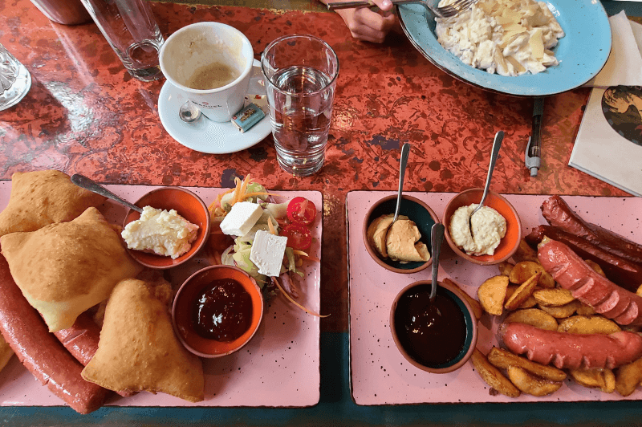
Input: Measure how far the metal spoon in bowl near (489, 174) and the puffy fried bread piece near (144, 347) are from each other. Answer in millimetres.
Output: 319 mm
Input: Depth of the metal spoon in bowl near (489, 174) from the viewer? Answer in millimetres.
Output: 368 mm
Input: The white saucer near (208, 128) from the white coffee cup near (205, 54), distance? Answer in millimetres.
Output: 74 mm
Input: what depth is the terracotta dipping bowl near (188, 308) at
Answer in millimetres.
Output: 342 mm
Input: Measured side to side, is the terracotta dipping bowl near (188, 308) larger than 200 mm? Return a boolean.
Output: false
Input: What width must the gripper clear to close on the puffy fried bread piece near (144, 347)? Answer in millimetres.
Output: 103 mm
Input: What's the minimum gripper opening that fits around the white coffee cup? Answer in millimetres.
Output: 83 mm
